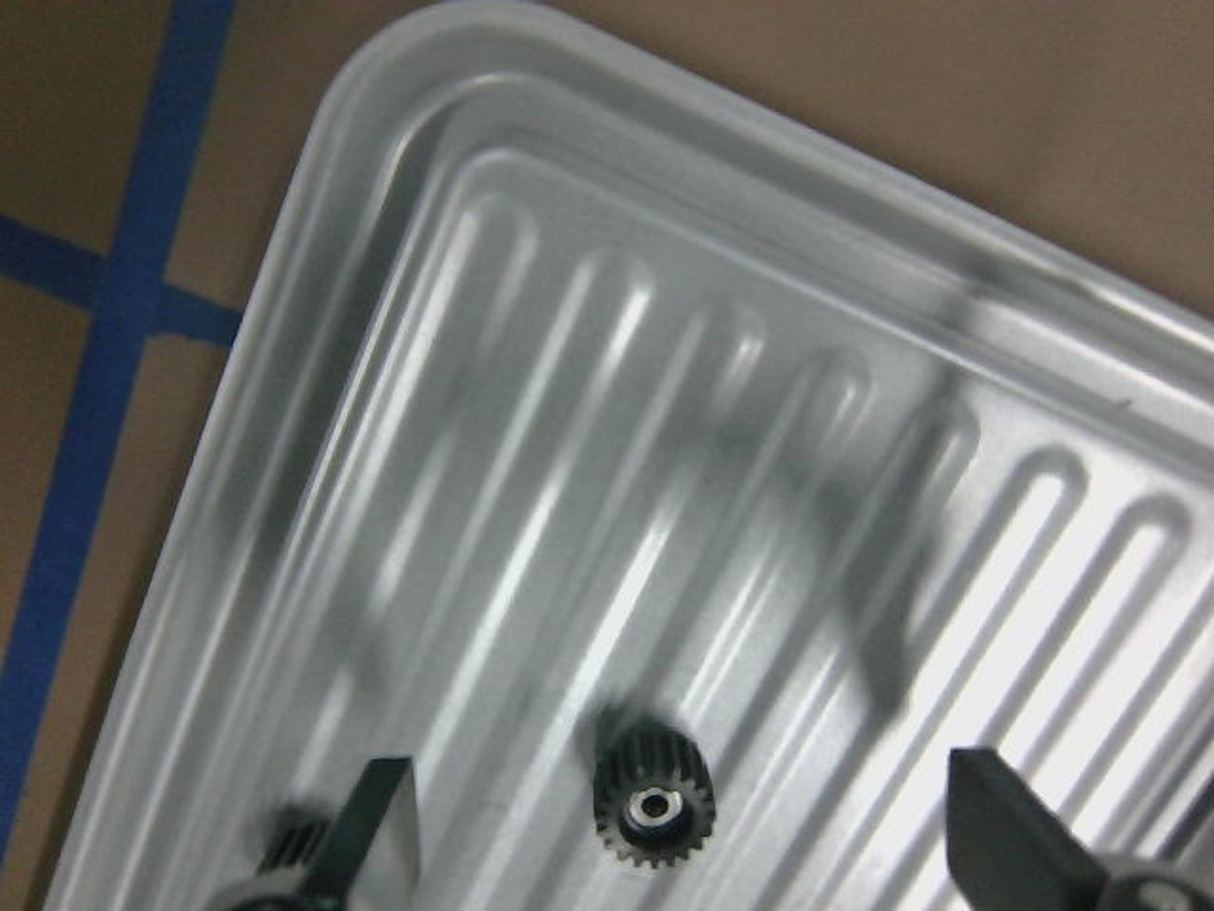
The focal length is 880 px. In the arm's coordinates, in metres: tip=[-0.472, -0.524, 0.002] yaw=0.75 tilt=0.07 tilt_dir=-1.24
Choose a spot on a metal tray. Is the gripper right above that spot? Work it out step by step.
Metal tray: at (630, 399)
Spot straight below the gripper: (676, 775)
Gap right in the image: about -0.007 m
Gap up in the image: about 0.069 m
Image right, in the arm's axes = (cos(yaw), sin(yaw)) = (cos(0.75), sin(0.75)) = (0.732, 0.682)
Image up, in the arm's axes = (-sin(yaw), cos(yaw)) = (-0.682, 0.732)
Move = gap right * image right + gap up * image up = -0.007 * (0.732, 0.682) + 0.069 * (-0.682, 0.732) = (-0.052, 0.046) m
New position = tip + move = (-0.472, -0.524) + (-0.052, 0.046) = (-0.524, -0.478) m
Length of the move = sqrt((-0.052)^2 + 0.046^2) = 0.069 m
Lined up (within 0.02 m)? 0.069 >= 0.02, so no
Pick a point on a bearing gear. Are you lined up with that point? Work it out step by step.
Bearing gear: at (655, 805)
Spot straight below the gripper: (676, 775)
Gap right in the image: about -0.003 m
Gap up in the image: about -0.005 m
Image right, in the arm's axes = (cos(yaw), sin(yaw)) = (cos(0.75), sin(0.75)) = (0.732, 0.682)
Image up, in the arm's axes = (-sin(yaw), cos(yaw)) = (-0.682, 0.732)
Move = gap right * image right + gap up * image up = -0.003 * (0.732, 0.682) + (-0.005) * (-0.682, 0.732) = (0.001, -0.006) m
New position = tip + move = (-0.472, -0.524) + (0.001, -0.006) = (-0.471, -0.530) m
Length of the move = sqrt(0.001^2 + (-0.006)^2) = 0.006 m
Lined up (within 0.02 m)? 0.006 < 0.02, so yes
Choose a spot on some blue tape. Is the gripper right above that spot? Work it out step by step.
Blue tape: at (179, 99)
Spot straight below the gripper: (676, 775)
Gap right in the image: about -0.079 m
Gap up in the image: about 0.120 m
Image right, in the arm's axes = (cos(yaw), sin(yaw)) = (cos(0.75), sin(0.75)) = (0.732, 0.682)
Image up, in the arm's axes = (-sin(yaw), cos(yaw)) = (-0.682, 0.732)
Move = gap right * image right + gap up * image up = -0.079 * (0.732, 0.682) + 0.120 * (-0.682, 0.732) = (-0.140, 0.034) m
New position = tip + move = (-0.472, -0.524) + (-0.140, 0.034) = (-0.612, -0.490) m
Length of the move = sqrt((-0.140)^2 + 0.034^2) = 0.144 m
Lined up (within 0.02 m)? 0.144 >= 0.02, so no
